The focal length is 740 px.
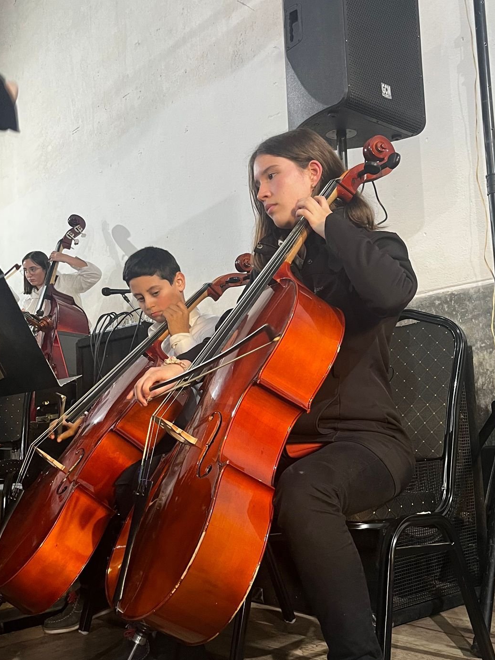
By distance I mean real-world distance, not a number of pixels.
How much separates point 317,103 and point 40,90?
159 inches

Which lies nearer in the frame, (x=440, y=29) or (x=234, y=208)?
(x=440, y=29)

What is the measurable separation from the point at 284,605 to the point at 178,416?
0.60 m

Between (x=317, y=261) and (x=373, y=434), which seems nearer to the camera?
(x=373, y=434)

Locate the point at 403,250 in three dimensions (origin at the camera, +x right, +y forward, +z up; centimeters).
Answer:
(31, 146, 16)

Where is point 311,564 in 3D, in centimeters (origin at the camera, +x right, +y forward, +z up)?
(10, 114, -37)

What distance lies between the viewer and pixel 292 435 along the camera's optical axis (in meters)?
1.42

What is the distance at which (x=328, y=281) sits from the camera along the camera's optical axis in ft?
5.15

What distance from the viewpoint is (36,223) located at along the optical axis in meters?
5.73

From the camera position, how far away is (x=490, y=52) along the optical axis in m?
2.60

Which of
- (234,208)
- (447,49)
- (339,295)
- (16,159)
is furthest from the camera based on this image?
(16,159)

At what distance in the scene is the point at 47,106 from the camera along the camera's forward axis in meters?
5.61

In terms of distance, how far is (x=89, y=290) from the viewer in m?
4.99

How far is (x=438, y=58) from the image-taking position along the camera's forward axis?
276 centimetres

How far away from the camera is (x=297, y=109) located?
237 centimetres

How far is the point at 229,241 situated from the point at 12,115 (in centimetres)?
237

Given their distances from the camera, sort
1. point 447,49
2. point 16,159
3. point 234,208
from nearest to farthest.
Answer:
point 447,49 → point 234,208 → point 16,159

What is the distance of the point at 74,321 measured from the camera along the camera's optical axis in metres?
4.36

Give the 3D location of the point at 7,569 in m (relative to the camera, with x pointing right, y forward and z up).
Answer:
(-0.47, 1.46, -0.47)

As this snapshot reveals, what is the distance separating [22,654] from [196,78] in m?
3.15

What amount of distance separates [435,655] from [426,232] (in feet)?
5.31

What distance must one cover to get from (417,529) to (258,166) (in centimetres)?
94

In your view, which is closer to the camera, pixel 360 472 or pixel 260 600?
pixel 360 472
